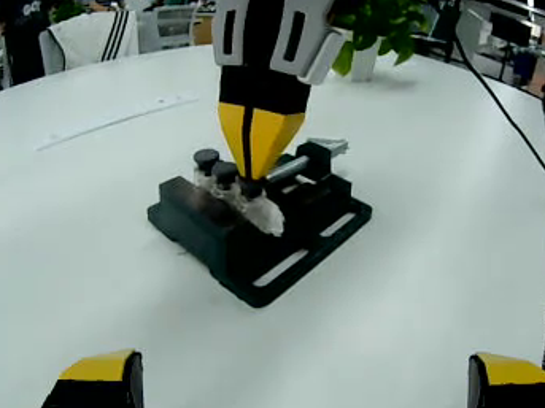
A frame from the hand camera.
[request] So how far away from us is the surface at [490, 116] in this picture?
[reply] About 71.5 centimeters.
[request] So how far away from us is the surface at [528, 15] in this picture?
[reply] About 370.4 centimeters.
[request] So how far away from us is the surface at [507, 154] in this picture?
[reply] About 49.3 centimeters.
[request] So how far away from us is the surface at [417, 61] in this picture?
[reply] About 144.1 centimeters.
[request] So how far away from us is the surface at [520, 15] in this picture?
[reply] About 378.5 centimeters.
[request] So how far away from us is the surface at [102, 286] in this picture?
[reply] About 20.7 centimeters.
